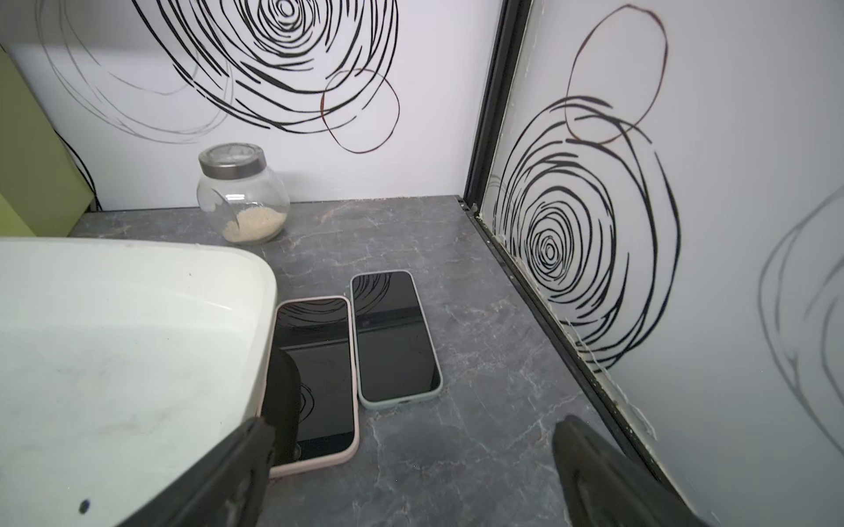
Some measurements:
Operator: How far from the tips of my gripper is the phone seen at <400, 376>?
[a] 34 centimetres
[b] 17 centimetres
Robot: b
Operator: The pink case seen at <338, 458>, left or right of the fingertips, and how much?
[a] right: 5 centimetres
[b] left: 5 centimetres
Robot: b
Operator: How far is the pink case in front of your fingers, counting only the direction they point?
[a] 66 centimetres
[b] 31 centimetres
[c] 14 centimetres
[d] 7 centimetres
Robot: d
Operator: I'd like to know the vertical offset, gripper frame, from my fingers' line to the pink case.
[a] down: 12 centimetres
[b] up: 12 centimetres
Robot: a
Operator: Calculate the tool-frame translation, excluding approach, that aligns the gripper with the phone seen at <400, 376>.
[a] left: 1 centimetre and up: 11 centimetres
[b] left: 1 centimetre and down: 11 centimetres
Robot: b
